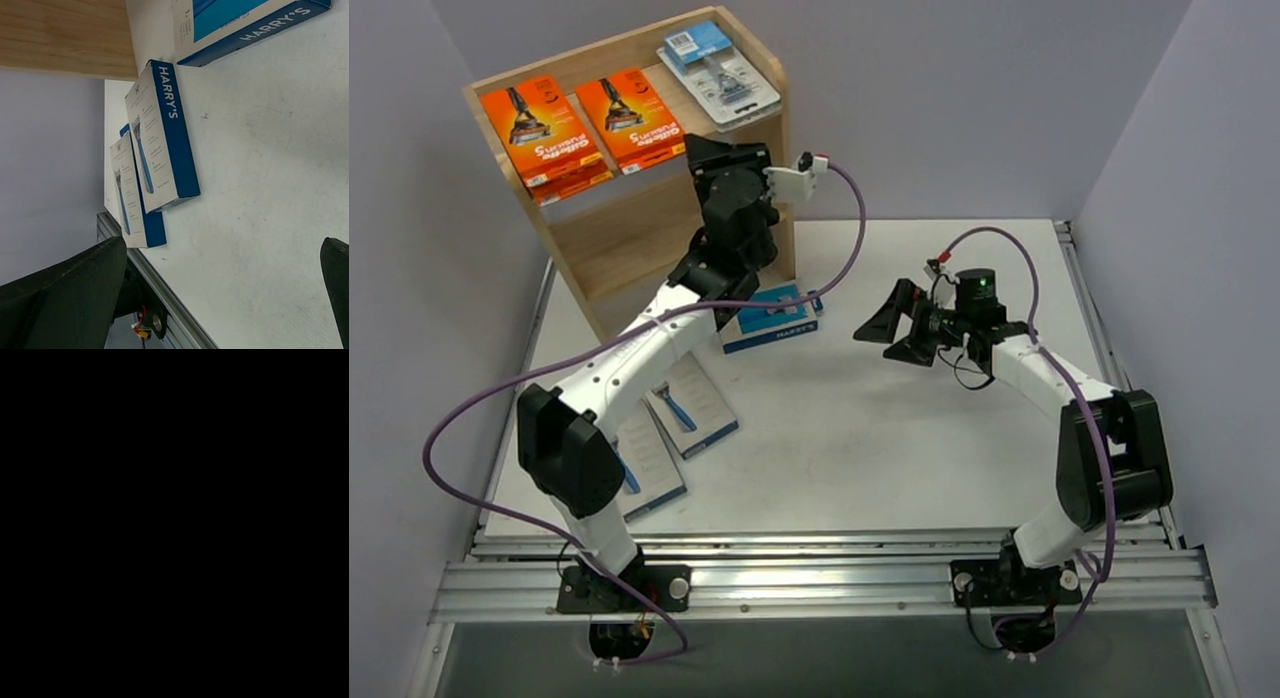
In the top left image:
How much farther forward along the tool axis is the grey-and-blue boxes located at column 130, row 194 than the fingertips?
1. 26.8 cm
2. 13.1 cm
1
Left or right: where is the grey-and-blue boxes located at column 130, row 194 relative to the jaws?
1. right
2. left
2
